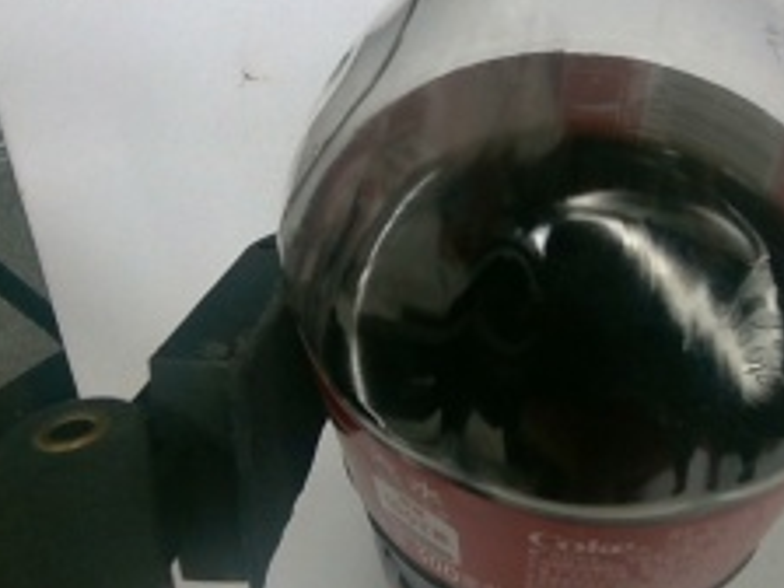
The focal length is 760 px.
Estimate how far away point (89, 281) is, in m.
0.222
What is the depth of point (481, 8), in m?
0.065
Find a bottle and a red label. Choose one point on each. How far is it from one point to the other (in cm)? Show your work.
Bottle: pixel (596, 229), depth ≈ 6.8 cm
Red label: pixel (554, 568), depth ≈ 7.8 cm
Gap across the image ≈ 3.5 cm
Depth gap = 7.8 - 6.8 = 1.0 cm
Distance = √(gap across the image² + depth gap²) = √(3.5² + 1.0²) = 3.6 cm
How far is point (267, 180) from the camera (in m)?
0.243
